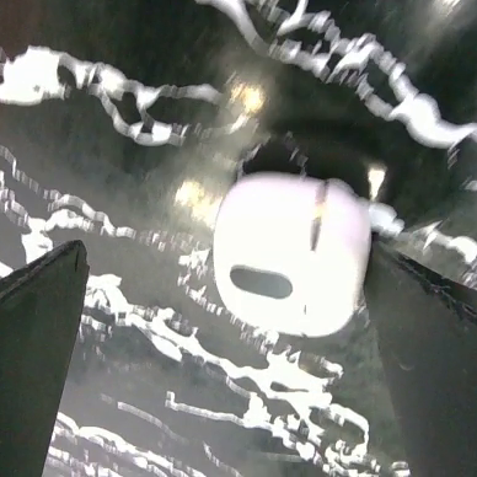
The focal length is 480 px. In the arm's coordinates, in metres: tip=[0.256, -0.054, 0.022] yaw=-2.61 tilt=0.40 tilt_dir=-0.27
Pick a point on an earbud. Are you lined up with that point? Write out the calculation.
Earbud: at (294, 253)
Going straight down, the gripper lands at: (220, 249)
Error right in the picture ≈ 0.024 m
Error up in the picture ≈ 0.014 m
Picture right, in the arm's axes = (cos(yaw), sin(yaw)) = (cos(-2.61), sin(-2.61)) = (-0.862, -0.507)
Picture up, in the arm's axes = (-sin(yaw), cos(yaw)) = (0.507, -0.862)
Move = error right × picture right + error up × picture up = 0.024 × (-0.862, -0.507) + 0.014 × (0.507, -0.862) = (-0.014, -0.024) m
New position = tip + move = (0.256, -0.054) + (-0.014, -0.024) = (0.242, -0.078) m
Length of the move = √((-0.014)² + (-0.024)²) = 0.028 m
Lined up (within 0.02 m)? 0.028 ≥ 0.02, so no
